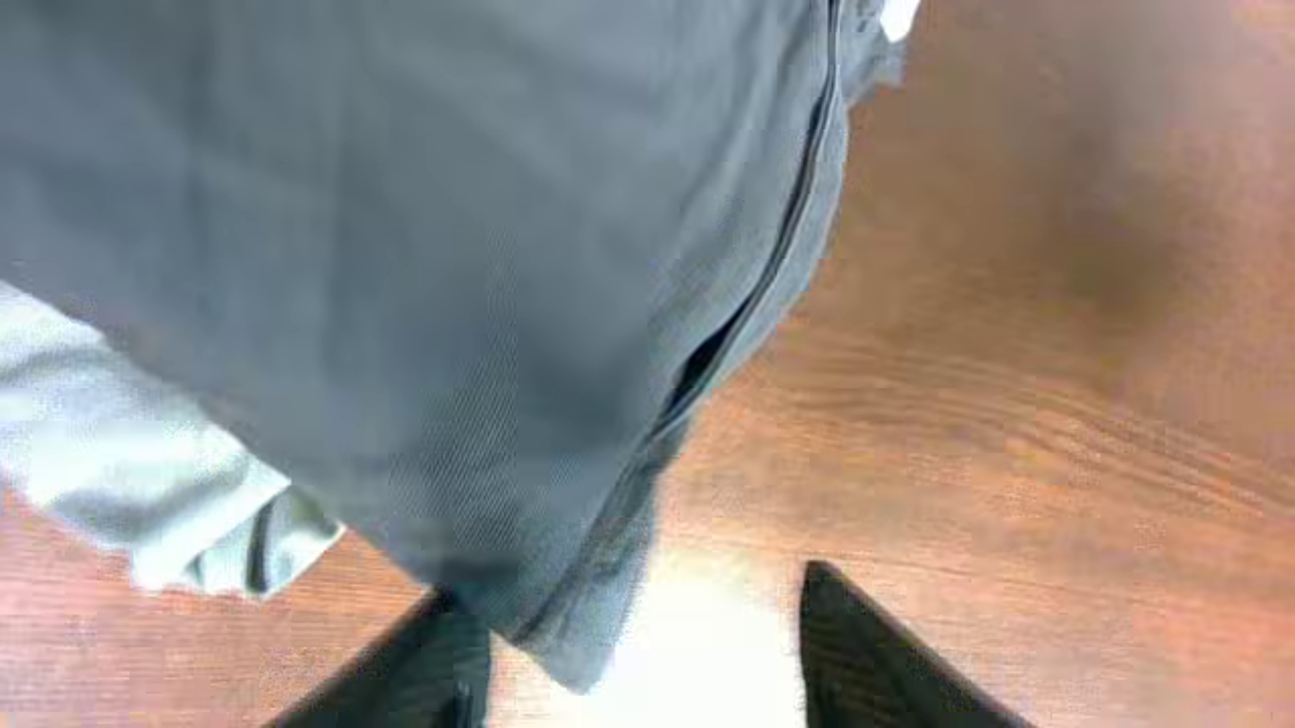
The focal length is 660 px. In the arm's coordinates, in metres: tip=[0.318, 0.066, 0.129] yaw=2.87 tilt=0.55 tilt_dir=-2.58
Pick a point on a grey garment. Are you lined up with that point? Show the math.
Grey garment: at (118, 462)
Going straight down, the gripper lands at: (488, 438)
Error right in the picture ~ -0.102 m
Error up in the picture ~ 0.001 m
Picture right, in the arm's axes = (cos(yaw), sin(yaw)) = (cos(2.87), sin(2.87)) = (-0.963, 0.268)
Picture up, in the arm's axes = (-sin(yaw), cos(yaw)) = (-0.268, -0.963)
Move = error right * picture right + error up * picture up = -0.102 * (-0.963, 0.268) + 0.001 * (-0.268, -0.963) = (0.098, -0.028) m
Target = tip + move = (0.318, 0.066) + (0.098, -0.028) = (0.416, 0.038) m
Distance to move = sqrt(0.098**2 + (-0.028)**2) = 0.102 m
Lined up (within 0.02 m)? 0.102 >= 0.02, so no
